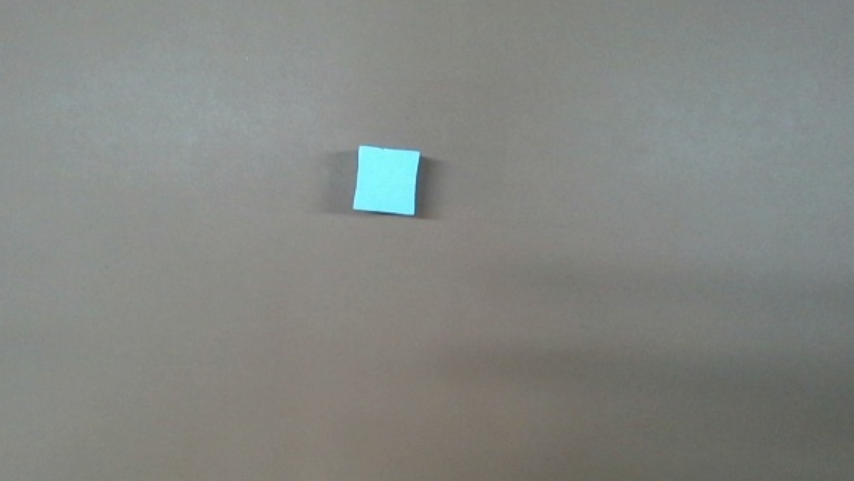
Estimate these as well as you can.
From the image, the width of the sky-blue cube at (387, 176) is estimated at 5.7 cm.
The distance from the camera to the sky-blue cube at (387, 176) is 55.2 cm.
